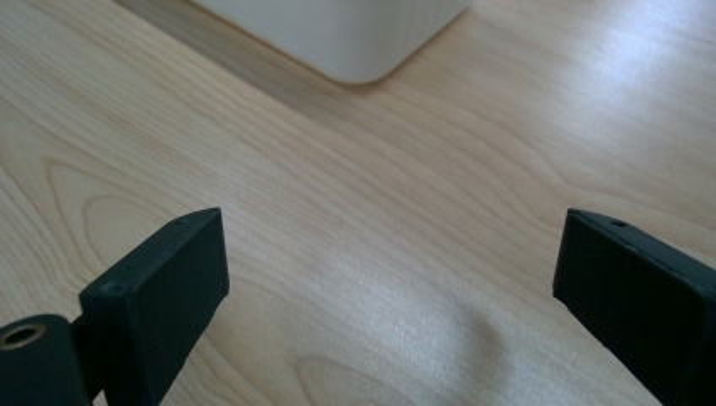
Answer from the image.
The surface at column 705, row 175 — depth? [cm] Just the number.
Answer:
15.9
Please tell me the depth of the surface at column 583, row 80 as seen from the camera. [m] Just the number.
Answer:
0.191
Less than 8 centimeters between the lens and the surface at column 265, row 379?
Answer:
No.
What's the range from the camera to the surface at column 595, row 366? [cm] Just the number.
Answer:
11.3
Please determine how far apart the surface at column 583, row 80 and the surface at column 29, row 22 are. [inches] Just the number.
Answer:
11.7
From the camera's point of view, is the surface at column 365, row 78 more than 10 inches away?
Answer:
No.
